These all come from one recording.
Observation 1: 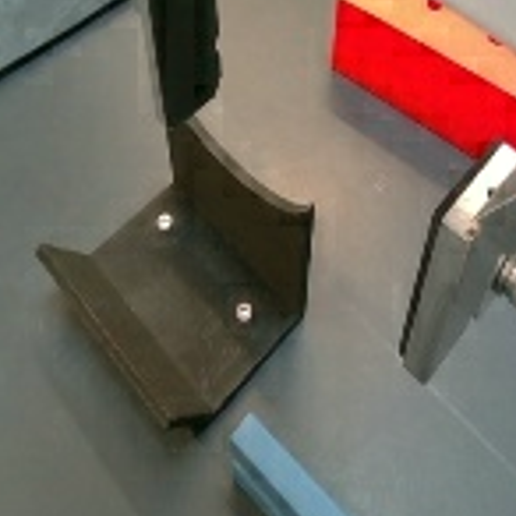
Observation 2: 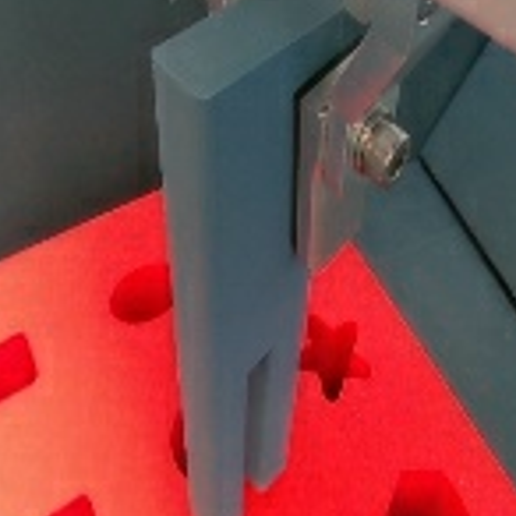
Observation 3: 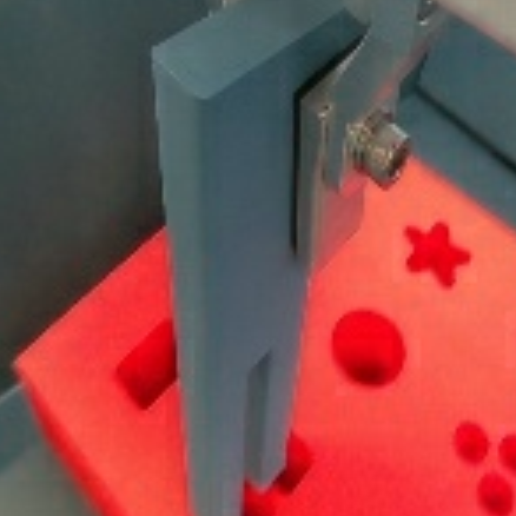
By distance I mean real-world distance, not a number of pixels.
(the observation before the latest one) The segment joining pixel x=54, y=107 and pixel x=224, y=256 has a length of 204 mm.
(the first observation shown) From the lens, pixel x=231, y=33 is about 480 mm away.
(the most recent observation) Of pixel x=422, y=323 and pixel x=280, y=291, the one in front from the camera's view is pixel x=280, y=291.
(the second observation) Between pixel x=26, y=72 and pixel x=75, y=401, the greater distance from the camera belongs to pixel x=26, y=72.
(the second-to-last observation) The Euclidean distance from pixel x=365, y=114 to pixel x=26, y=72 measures 225 mm.
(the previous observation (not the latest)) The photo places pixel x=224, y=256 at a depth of 132 mm.
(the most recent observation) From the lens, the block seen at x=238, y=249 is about 133 mm away.
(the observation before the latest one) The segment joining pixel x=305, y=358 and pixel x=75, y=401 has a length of 111 mm.
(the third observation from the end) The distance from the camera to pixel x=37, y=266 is 361 mm.
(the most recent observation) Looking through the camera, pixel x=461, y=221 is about 313 mm away.
